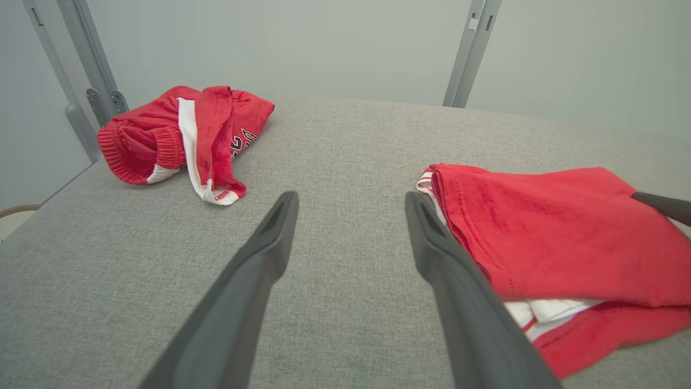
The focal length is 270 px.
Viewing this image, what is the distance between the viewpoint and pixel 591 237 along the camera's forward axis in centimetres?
20.3

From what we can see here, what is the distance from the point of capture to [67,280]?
7.22 inches

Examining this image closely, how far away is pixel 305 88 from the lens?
76.3 centimetres

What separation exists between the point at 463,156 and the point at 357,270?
206 millimetres

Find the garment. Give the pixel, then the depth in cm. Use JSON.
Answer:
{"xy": [552, 226], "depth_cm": 20.8}

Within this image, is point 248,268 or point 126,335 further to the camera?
point 126,335

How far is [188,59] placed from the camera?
2.340 feet

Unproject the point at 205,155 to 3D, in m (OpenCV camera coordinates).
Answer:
(-0.124, -0.034, 0.235)

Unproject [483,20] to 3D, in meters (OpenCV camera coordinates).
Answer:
(0.351, -0.442, 0.656)

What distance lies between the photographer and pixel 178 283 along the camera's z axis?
0.19 metres

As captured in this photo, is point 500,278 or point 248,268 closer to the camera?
point 248,268

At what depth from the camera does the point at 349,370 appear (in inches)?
6.45

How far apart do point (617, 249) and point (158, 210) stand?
1.231 feet

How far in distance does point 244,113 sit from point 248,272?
0.28m

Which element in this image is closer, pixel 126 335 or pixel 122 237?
pixel 126 335

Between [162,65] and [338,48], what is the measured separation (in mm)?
498

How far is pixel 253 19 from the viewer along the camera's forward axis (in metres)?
0.66

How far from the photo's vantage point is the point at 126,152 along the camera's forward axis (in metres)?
0.24
